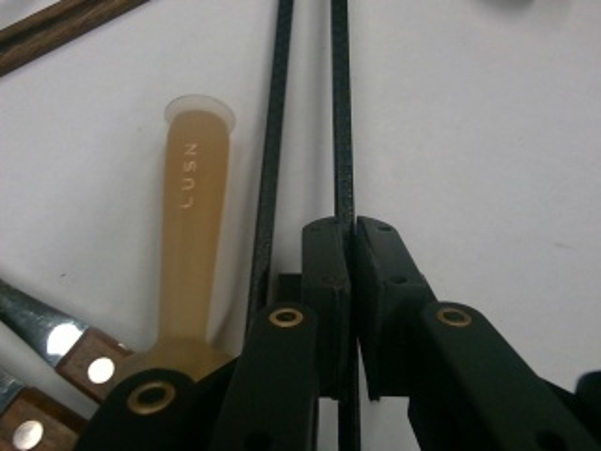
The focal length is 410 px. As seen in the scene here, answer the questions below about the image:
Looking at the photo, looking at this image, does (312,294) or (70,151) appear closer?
(312,294)

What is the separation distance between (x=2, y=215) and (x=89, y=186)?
2.5 cm

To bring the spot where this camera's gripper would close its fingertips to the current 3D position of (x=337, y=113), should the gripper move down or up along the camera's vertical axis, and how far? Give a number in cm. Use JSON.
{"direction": "up", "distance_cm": 4.5}

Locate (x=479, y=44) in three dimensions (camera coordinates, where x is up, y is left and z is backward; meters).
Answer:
(0.071, -0.070, -0.157)

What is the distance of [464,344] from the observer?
0.063m

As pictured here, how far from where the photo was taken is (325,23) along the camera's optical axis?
15.7cm

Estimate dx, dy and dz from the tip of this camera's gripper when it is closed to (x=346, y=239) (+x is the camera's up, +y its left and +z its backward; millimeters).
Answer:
(4, 0, 12)

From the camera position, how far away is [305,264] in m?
0.085

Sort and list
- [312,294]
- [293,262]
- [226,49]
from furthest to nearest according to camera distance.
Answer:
[226,49]
[293,262]
[312,294]

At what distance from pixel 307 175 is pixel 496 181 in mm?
64

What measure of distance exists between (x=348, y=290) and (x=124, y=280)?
7.1 centimetres

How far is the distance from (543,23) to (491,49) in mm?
30

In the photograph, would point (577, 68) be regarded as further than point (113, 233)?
Yes

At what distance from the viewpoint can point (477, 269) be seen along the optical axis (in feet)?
0.405

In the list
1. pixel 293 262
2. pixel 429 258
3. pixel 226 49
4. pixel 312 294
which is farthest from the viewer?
pixel 226 49

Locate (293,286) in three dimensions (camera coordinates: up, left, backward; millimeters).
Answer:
(-13, 1, -88)

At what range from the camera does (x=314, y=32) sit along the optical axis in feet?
0.509

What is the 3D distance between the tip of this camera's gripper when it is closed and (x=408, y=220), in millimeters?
28

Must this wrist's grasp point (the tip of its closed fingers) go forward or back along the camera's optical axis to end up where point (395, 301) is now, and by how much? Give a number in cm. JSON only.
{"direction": "back", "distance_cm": 3.8}

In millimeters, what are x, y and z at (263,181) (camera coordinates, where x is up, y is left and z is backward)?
(14, 11, -128)

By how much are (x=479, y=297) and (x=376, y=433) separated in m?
0.054

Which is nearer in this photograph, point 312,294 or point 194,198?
point 312,294

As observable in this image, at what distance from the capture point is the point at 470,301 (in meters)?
0.120

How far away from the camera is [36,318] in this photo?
107 mm

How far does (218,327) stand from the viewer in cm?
11.0

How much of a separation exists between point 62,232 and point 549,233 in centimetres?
15.1

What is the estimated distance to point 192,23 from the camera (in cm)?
15.4
